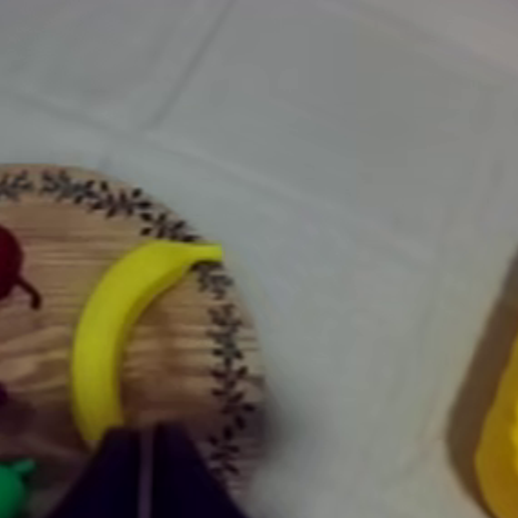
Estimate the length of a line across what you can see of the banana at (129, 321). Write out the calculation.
Actual size ≈ 11.7 cm
Edge pixels: (74, 414), (176, 242)
Size in pixels = √((176 - 74)² + (414 - 242)²) = 200 px
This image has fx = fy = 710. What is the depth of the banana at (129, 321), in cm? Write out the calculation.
Depth = focal length × actual size / size in pixels = 710 × 11.7 / 200 = 41.5 cm
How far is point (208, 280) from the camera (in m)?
0.44
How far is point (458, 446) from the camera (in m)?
0.42
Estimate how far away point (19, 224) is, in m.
0.45
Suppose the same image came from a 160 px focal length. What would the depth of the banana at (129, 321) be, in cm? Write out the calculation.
Depth = focal length × actual size / size in pixels = 160 × 11.7 / 200 = 9.4 cm
